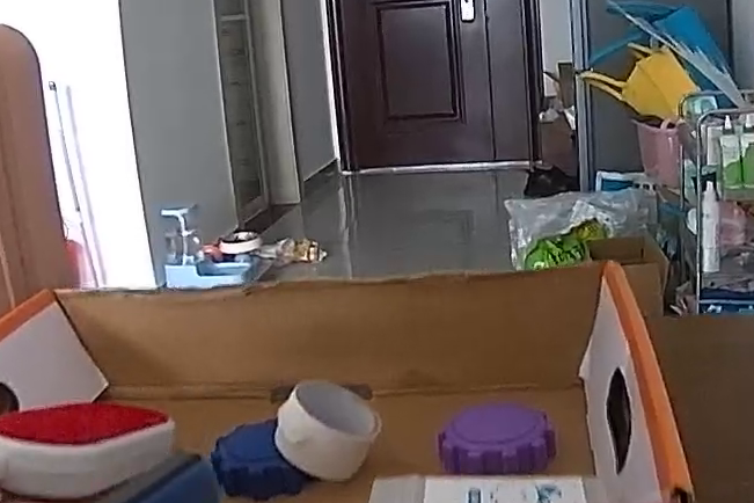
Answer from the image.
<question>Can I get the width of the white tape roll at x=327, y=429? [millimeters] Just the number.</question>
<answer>45</answer>
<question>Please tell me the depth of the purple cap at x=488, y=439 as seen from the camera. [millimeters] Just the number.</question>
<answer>382</answer>
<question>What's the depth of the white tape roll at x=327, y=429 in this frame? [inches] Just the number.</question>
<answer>14.5</answer>
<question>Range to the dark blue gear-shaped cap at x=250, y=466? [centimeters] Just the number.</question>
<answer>37.1</answer>
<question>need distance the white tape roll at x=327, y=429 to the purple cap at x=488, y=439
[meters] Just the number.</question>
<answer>0.072</answer>
